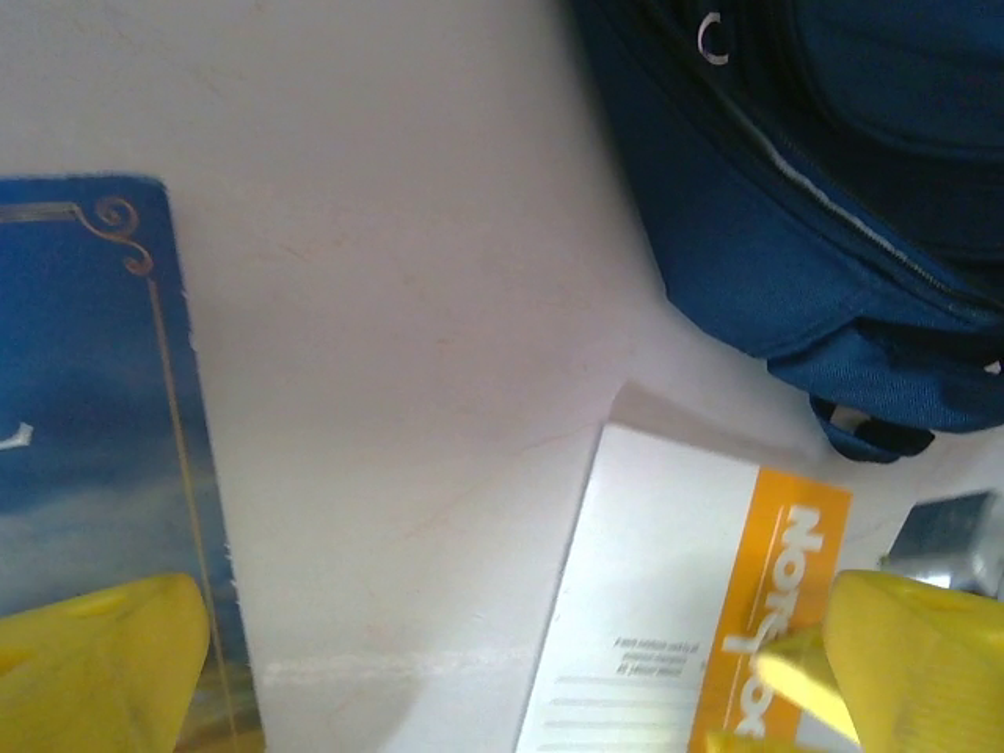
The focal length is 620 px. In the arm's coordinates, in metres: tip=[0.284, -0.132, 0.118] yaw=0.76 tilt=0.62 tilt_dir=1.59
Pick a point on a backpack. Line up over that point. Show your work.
Backpack: pixel (810, 145)
Where the gripper would land: (370, 483)
Offset right in the picture ~ 0.116 m
Offset up in the picture ~ 0.098 m
Picture right, in the arm's axes = (cos(yaw), sin(yaw)) = (cos(0.76), sin(0.76)) = (0.725, 0.689)
Picture up, in the arm's axes = (-sin(yaw), cos(yaw)) = (-0.689, 0.725)
Move = offset right * picture right + offset up * picture up = 0.116 * (0.725, 0.689) + 0.098 * (-0.689, 0.725) = (0.017, 0.151) m
New position = tip + move = (0.284, -0.132) + (0.017, 0.151) = (0.301, 0.019) m
Distance to move = sqrt(0.017**2 + 0.151**2) = 0.152 m
Lined up already (within 0.02 m)? 0.152 >= 0.02, so no
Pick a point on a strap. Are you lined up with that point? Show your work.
Strap: pixel (880, 440)
Where the gripper would land: (370, 483)
Offset right in the picture ~ 0.211 m
Offset up in the picture ~ 0.000 m
Picture right, in the arm's axes = (cos(yaw), sin(yaw)) = (cos(0.76), sin(0.76)) = (0.725, 0.689)
Picture up, in the arm's axes = (-sin(yaw), cos(yaw)) = (-0.689, 0.725)
Move = offset right * picture right + offset up * picture up = 0.211 * (0.725, 0.689) + 0.000 * (-0.689, 0.725) = (0.153, 0.145) m
New position = tip + move = (0.284, -0.132) + (0.153, 0.145) = (0.437, 0.013) m
Distance to move = sqrt(0.153**2 + 0.145**2) = 0.211 m
Lined up (within 0.02 m)? 0.211 >= 0.02, so no
